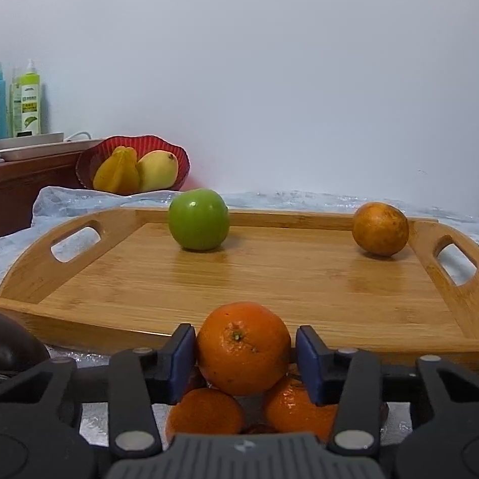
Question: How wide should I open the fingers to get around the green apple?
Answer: 2.2 inches

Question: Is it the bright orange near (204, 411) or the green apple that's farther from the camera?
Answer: The green apple

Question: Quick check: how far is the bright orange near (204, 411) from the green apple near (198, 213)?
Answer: 9.1 inches

